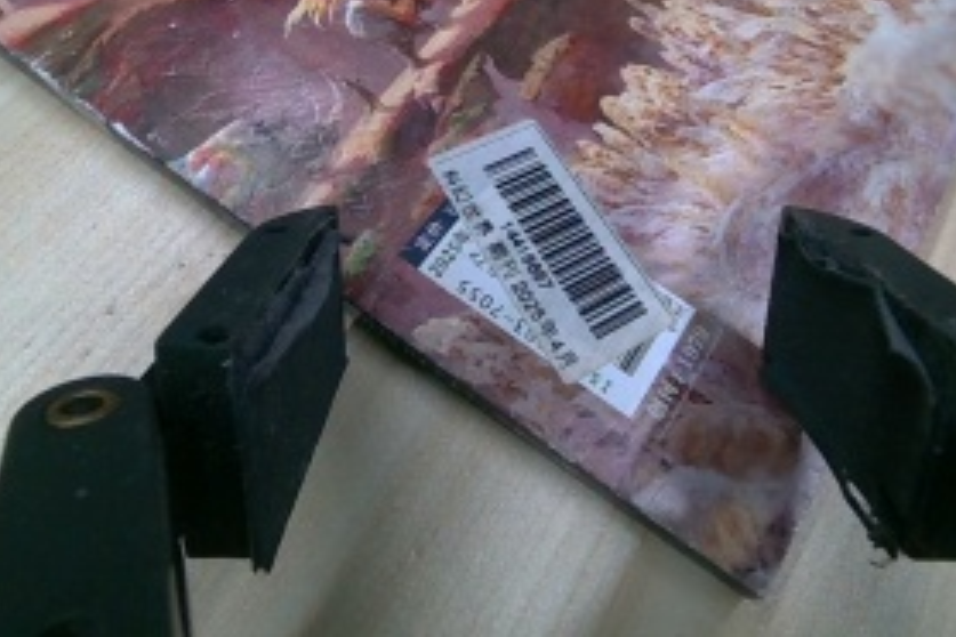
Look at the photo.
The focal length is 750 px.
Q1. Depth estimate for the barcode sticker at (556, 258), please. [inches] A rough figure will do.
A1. around 4 in

